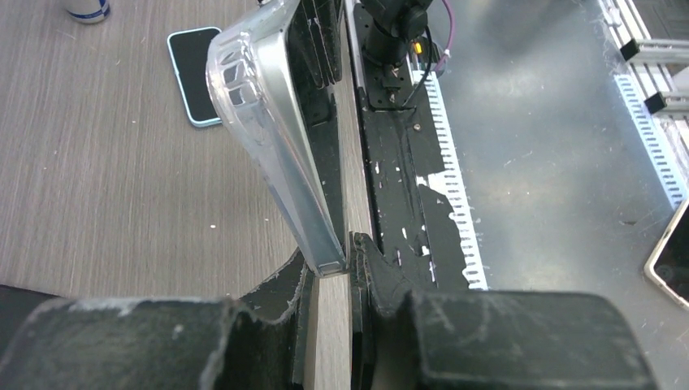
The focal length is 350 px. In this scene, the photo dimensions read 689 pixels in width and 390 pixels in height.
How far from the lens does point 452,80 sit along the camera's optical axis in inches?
21.63

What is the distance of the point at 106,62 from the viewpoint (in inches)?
18.30

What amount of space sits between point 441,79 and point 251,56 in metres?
0.526

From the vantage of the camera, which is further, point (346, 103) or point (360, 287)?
point (346, 103)

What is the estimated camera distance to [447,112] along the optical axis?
1.724ft

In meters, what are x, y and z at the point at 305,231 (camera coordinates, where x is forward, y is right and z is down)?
(0.095, -0.011, 0.010)

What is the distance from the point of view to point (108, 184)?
41.0 centimetres

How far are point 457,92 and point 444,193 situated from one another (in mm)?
175

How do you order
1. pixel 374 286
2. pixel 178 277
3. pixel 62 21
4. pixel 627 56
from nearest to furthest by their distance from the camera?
pixel 374 286
pixel 178 277
pixel 62 21
pixel 627 56

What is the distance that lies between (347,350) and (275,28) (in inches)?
14.81

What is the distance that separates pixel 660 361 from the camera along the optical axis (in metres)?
0.440

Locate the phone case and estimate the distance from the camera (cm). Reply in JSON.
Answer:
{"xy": [269, 122], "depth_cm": 7.5}

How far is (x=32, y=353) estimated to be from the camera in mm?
30

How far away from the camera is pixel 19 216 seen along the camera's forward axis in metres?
0.382

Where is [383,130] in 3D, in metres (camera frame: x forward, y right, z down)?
(0.497, 0.056, -0.092)

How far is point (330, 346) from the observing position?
0.388 m

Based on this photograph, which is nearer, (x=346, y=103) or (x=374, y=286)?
(x=374, y=286)

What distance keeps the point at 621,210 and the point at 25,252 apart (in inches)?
30.09
